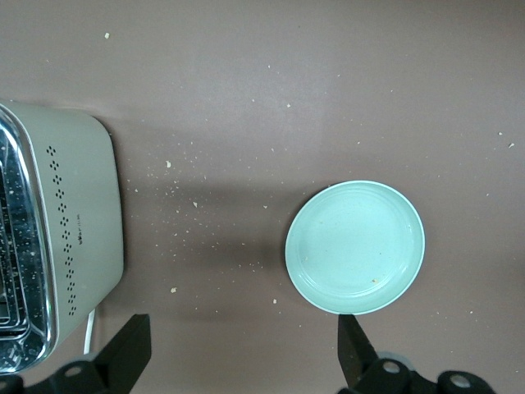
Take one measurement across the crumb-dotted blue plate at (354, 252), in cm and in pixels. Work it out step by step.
True span ~ 20.1 cm
Opposite edges: (285, 247), (423, 247)
Apparent span = 423 - 285 = 138 px
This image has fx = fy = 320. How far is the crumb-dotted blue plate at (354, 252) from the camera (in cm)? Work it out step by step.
Depth = focal length * true span / apparent span = 320 * 20.1 / 138 = 46.6 cm
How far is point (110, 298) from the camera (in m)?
0.469
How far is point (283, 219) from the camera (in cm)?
45.8
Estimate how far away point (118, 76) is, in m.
0.411
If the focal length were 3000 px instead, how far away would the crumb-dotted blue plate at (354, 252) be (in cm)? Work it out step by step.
Depth = focal length * true span / apparent span = 3000 * 20.1 / 138 = 437.0 cm
